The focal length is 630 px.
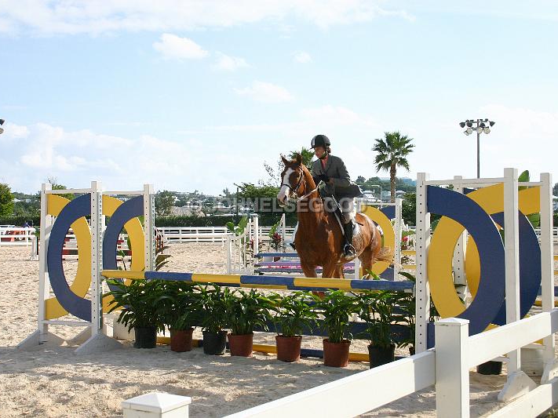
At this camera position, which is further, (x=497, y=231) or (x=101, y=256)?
(x=101, y=256)

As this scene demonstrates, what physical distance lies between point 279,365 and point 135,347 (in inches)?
69.2

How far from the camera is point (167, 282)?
6615 mm

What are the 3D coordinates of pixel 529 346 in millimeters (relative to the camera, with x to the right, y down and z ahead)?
(2073, 1137, 5246)

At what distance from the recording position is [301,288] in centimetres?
596

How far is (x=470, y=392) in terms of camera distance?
4.72 metres

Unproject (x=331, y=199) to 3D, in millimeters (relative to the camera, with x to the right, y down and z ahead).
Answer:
(642, -115, 7736)

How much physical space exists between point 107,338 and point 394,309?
301cm

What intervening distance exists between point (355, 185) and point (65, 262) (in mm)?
13910

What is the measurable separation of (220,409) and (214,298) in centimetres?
211

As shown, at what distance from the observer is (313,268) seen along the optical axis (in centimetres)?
765

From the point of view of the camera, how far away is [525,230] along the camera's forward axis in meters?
5.52

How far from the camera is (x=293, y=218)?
36.8 meters

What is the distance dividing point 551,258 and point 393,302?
135 cm

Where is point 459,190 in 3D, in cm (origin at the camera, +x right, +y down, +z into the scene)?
(175, -18, 615)

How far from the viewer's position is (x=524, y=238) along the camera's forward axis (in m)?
5.52

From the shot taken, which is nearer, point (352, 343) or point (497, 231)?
point (497, 231)

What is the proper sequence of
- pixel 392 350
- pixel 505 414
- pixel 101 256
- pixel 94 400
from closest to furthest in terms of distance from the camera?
pixel 505 414 → pixel 94 400 → pixel 392 350 → pixel 101 256

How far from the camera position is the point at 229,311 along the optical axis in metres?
6.11

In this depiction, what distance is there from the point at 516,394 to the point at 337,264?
11.3ft

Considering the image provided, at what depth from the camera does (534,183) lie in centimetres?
557

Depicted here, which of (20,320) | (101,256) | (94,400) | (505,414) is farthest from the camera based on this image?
(20,320)

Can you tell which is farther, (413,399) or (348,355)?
(348,355)
